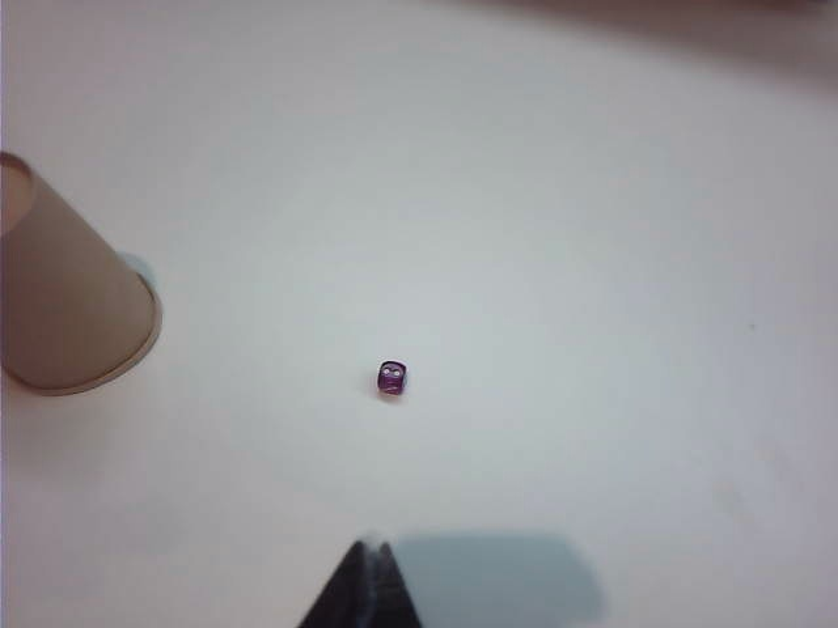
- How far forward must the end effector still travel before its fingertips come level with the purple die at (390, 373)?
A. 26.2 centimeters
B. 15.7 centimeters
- B
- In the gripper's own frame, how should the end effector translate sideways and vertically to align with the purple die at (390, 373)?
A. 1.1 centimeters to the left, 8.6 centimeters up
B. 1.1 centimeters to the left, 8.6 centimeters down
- B
